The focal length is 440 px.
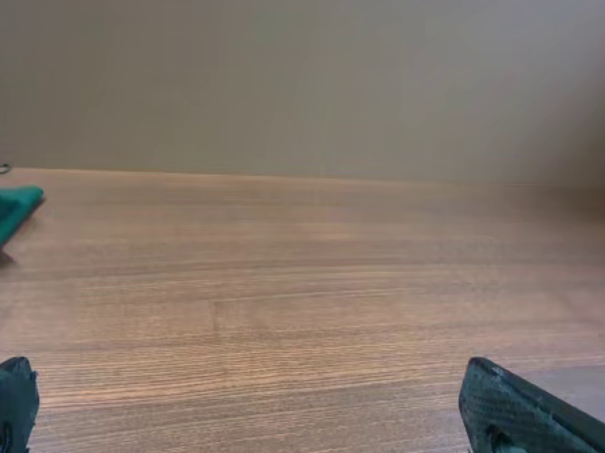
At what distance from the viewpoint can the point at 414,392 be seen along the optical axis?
33.6 cm

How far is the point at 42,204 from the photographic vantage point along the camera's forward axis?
1.510 feet

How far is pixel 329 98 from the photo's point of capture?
1.992 ft

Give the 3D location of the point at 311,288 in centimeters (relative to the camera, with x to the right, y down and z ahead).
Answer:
(0.8, 5.9, 42.3)

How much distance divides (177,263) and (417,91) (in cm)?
42.4

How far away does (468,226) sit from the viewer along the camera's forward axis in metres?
0.615

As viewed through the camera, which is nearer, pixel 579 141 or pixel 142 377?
pixel 142 377

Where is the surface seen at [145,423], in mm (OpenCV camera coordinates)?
(-98, 124, 265)

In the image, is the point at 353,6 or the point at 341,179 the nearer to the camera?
the point at 353,6

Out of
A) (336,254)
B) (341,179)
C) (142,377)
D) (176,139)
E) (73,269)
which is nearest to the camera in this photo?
(142,377)

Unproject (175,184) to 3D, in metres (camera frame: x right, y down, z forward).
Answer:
(-0.168, -0.055, 0.565)

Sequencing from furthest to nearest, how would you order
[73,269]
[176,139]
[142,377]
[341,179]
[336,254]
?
[341,179] → [176,139] → [336,254] → [73,269] → [142,377]

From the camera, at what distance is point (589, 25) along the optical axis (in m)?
0.659

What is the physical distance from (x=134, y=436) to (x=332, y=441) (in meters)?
0.124

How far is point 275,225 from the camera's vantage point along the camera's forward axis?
519mm

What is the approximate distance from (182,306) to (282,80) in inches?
13.45

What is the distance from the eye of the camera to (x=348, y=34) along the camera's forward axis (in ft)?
1.861

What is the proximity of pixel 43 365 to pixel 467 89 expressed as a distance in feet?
2.079

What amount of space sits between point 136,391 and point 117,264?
0.491 feet

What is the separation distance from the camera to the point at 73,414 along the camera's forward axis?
25.9 centimetres

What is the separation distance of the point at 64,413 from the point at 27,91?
15.89 inches

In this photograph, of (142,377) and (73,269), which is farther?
(73,269)

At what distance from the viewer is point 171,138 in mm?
572
